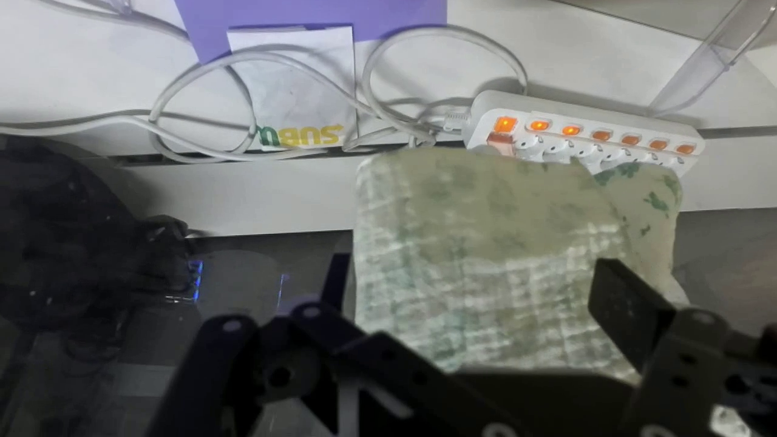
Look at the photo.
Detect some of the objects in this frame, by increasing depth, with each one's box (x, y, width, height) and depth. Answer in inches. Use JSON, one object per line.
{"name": "white power strip", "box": [463, 91, 242, 85], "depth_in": 20.2}
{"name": "white cable", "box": [0, 0, 528, 163], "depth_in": 21.2}

